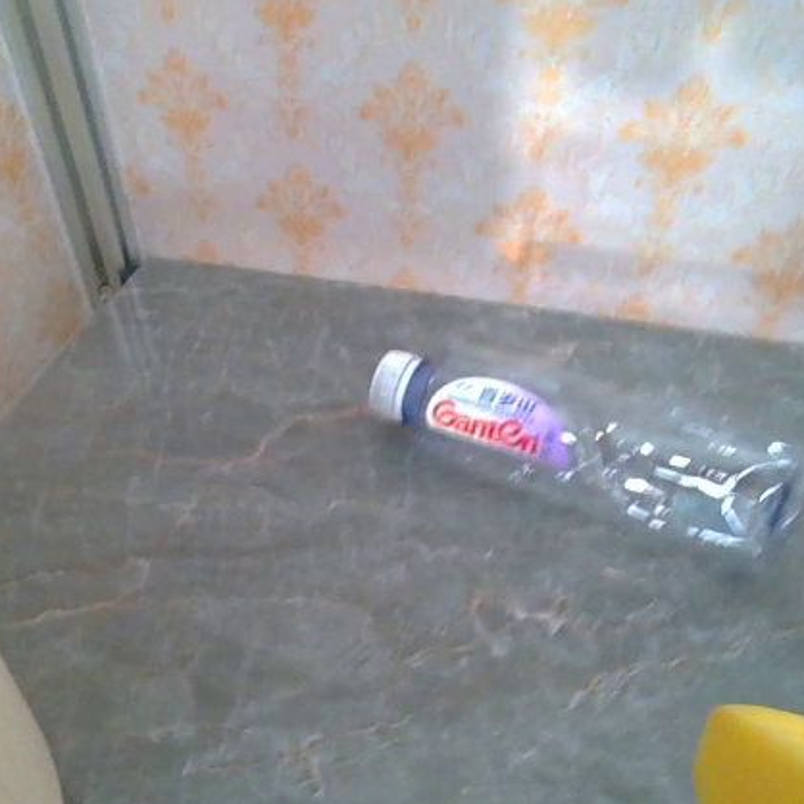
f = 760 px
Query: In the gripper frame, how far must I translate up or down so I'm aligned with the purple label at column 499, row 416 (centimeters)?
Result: Down 5.0 cm
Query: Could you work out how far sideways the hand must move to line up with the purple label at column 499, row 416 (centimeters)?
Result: Right 7.4 cm
